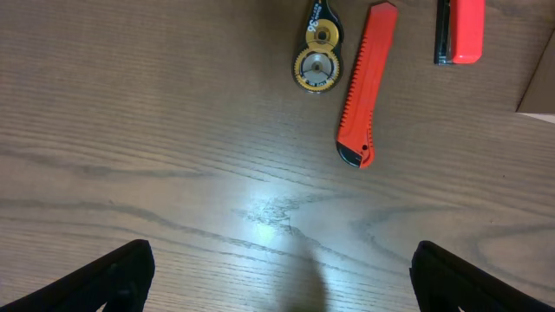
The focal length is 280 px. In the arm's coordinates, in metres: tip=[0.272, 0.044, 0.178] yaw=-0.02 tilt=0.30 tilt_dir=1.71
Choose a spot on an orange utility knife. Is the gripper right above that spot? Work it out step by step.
Orange utility knife: pixel (355, 146)
Spot straight below the gripper: (287, 160)
Offset right in the picture: about 0.064 m
Offset up in the picture: about 0.017 m
Picture right, in the arm's axes = (cos(yaw), sin(yaw)) = (cos(-0.02), sin(-0.02)) = (1.000, -0.020)
Picture up, in the arm's axes = (-sin(yaw), cos(yaw)) = (0.020, 1.000)
Move = offset right * picture right + offset up * picture up = 0.064 * (1.000, -0.020) + 0.017 * (0.020, 1.000) = (0.064, 0.016) m
Target = tip + move = (0.272, 0.044) + (0.064, 0.016) = (0.336, 0.060) m
Length of the move = sqrt(0.064^2 + 0.016^2) = 0.066 m
Lined up (within 0.02 m)? 0.066 >= 0.02, so no
